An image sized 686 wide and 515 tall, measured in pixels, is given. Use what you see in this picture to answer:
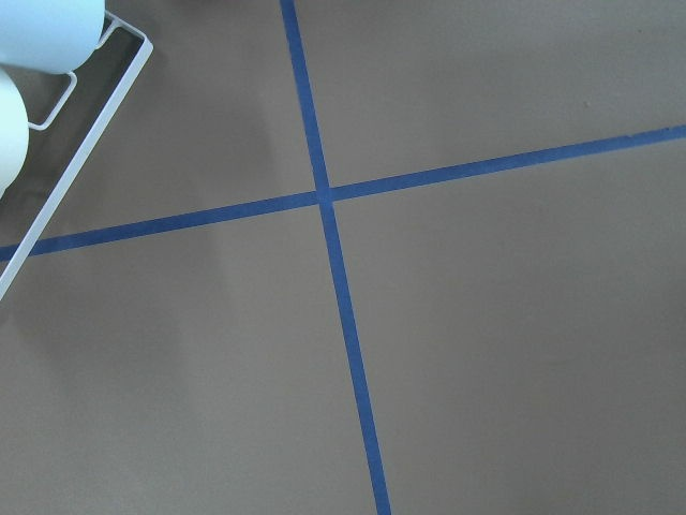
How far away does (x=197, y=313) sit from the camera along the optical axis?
1.163 feet

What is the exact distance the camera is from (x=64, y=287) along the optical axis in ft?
1.145

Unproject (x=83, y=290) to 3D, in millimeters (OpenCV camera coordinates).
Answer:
(-183, 21, 350)

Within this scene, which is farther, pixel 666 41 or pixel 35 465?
pixel 666 41

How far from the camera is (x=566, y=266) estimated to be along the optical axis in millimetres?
371

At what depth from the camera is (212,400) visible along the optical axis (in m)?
0.355

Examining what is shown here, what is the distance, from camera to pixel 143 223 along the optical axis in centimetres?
35.2

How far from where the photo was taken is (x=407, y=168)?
364 mm

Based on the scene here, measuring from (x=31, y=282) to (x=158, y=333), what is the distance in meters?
0.094

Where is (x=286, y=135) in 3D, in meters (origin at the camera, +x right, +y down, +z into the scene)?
(-0.041, -0.090, 0.358)

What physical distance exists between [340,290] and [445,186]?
0.108 metres

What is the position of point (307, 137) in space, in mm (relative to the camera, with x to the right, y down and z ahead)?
(-26, -88, 359)

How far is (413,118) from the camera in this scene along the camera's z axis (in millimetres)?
364

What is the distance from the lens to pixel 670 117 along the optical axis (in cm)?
37.6

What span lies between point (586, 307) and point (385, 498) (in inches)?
8.06

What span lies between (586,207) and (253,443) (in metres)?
0.300

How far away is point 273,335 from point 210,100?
17.3 centimetres

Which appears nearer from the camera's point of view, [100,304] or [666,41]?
[100,304]

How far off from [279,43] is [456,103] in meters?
0.135

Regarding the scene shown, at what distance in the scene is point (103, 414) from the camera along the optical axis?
0.351m
